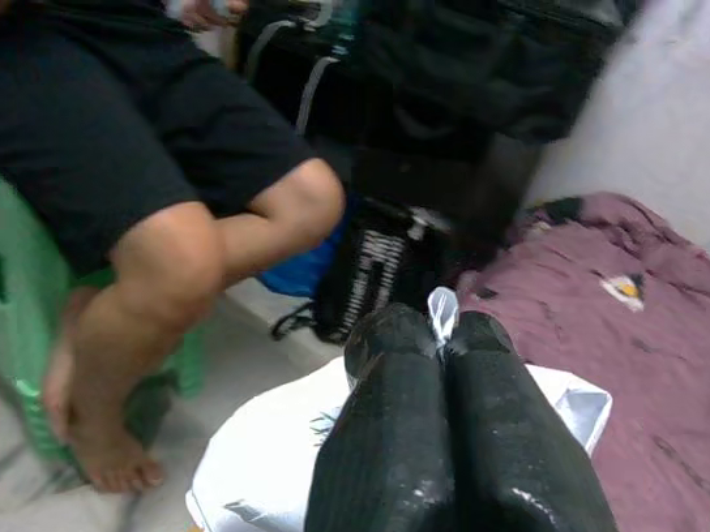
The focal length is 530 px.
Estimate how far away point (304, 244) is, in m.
0.847
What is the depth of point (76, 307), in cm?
80.1
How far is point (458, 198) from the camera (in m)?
1.046
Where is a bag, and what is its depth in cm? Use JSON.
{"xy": [513, 65], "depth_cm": 88.9}
